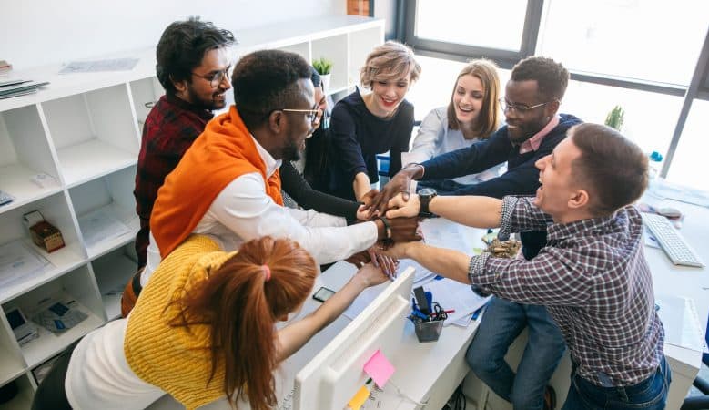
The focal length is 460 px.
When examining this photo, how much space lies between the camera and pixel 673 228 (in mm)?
2315

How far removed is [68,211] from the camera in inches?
81.3

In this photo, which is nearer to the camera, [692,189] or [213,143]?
[213,143]

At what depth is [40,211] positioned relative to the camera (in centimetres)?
223

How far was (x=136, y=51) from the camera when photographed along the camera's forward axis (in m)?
2.46

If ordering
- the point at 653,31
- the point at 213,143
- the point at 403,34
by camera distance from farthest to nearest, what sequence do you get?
the point at 403,34, the point at 653,31, the point at 213,143

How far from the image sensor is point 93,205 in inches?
99.7

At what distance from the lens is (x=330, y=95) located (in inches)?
134

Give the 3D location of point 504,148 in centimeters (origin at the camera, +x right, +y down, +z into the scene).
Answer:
(72, -27, 221)

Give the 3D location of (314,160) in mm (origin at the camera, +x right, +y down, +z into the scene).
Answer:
(-206, -227, 2387)

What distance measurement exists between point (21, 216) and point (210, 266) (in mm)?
1789

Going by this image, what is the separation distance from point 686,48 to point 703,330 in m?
2.41

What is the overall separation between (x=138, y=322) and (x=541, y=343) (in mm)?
1381

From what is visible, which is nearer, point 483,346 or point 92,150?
point 483,346

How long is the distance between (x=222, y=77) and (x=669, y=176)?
3.28 m

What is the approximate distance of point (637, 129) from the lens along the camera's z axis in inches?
139

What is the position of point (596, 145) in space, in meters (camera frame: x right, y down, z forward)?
(0.63, -0.15, 1.20)

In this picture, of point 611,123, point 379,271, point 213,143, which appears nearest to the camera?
point 213,143

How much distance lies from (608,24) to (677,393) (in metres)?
2.85

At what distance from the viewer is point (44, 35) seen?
83.4 inches

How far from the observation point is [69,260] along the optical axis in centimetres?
214

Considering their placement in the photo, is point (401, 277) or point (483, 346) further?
point (483, 346)

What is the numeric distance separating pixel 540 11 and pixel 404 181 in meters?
2.34
